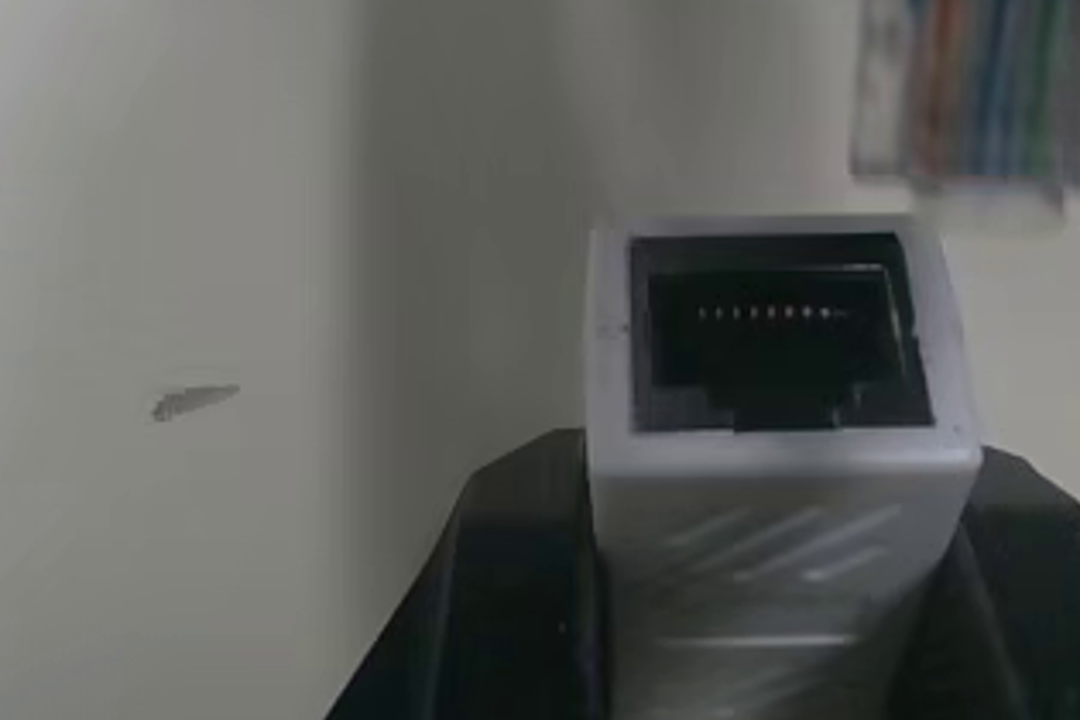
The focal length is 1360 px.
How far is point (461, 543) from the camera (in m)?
0.075
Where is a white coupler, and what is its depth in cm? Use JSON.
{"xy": [776, 457], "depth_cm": 7.0}
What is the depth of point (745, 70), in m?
0.134
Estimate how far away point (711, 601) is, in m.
0.079
